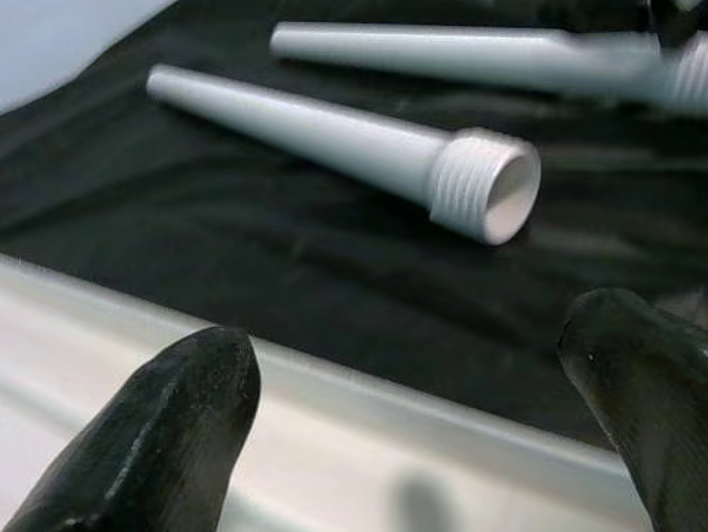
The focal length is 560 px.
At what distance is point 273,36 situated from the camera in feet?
1.556

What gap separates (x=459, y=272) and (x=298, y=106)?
0.159 metres

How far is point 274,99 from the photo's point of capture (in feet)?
1.196

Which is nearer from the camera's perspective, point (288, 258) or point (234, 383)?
point (234, 383)

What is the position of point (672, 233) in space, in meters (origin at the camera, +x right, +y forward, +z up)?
(0.142, 0.245, 0.014)

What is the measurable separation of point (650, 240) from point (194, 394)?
23.1 centimetres

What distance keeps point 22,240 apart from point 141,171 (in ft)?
0.284

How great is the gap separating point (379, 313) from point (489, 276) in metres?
0.053

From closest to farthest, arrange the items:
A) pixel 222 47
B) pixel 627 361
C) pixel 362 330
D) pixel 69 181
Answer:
pixel 627 361 < pixel 362 330 < pixel 69 181 < pixel 222 47

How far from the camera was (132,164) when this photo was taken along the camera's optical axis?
39.6 centimetres

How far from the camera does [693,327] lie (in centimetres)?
7.7

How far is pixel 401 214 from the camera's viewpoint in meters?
0.294

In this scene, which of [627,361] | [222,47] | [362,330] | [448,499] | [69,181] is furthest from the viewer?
[222,47]

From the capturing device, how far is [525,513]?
0.176 meters

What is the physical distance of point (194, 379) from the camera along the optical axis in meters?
0.077

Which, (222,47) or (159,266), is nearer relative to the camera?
(159,266)

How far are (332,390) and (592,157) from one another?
0.185m

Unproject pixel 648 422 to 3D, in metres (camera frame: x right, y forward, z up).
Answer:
(0.041, 0.077, -0.022)

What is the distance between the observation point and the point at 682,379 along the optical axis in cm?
7.0

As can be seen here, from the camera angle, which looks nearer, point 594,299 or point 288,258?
point 594,299

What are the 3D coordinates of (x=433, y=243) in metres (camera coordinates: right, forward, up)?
(0.039, 0.273, 0.011)

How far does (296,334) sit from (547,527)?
0.409 ft

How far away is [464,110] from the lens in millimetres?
343
